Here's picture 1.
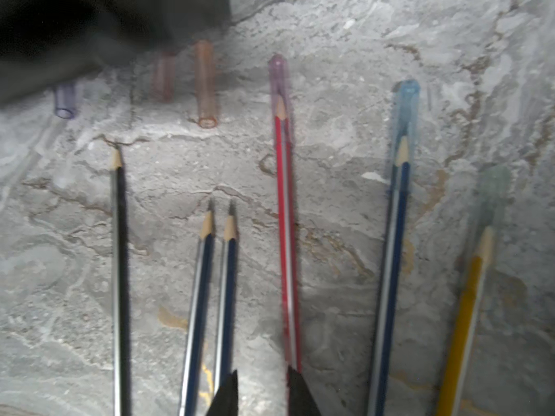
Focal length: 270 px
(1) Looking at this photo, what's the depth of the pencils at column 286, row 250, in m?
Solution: 0.128 metres
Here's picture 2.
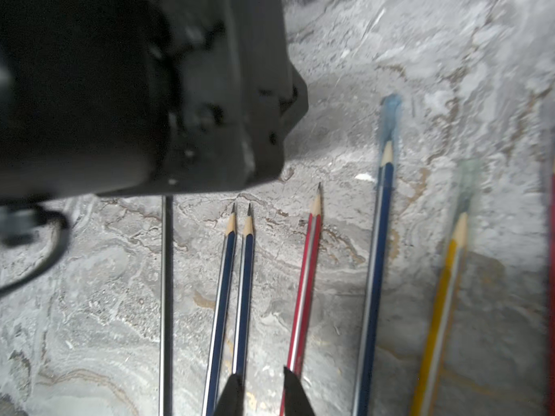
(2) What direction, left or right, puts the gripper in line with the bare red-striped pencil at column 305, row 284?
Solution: right
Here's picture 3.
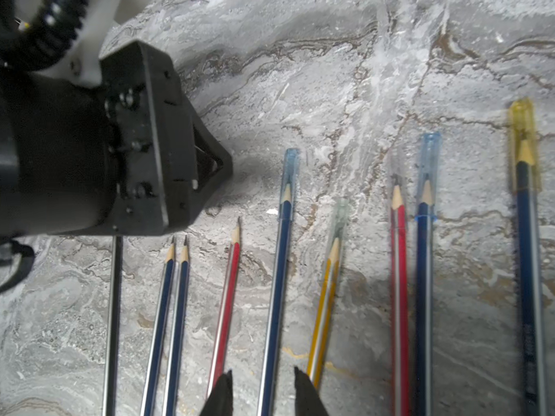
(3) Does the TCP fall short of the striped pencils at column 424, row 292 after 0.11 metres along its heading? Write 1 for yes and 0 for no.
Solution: 0
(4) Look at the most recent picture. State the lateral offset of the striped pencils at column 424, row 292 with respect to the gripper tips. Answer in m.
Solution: right by 0.078 metres
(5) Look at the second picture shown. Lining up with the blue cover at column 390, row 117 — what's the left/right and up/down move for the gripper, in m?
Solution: right by 0.065 metres / up by 0.076 metres
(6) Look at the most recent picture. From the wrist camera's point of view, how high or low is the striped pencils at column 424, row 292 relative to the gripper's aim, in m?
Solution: up by 0.004 metres
